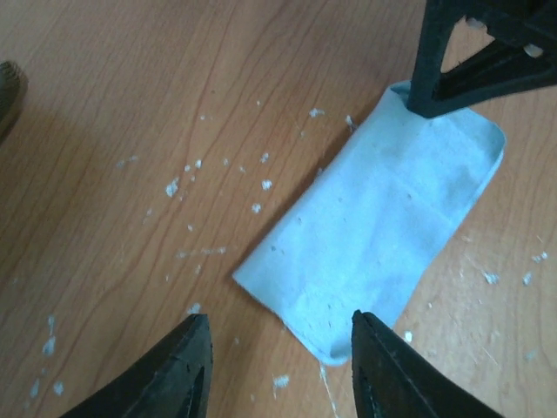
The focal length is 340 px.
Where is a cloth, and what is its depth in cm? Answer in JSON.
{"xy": [352, 247], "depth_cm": 15.2}
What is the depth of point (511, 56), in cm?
13.3
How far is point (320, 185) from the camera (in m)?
0.159
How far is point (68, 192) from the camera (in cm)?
15.5
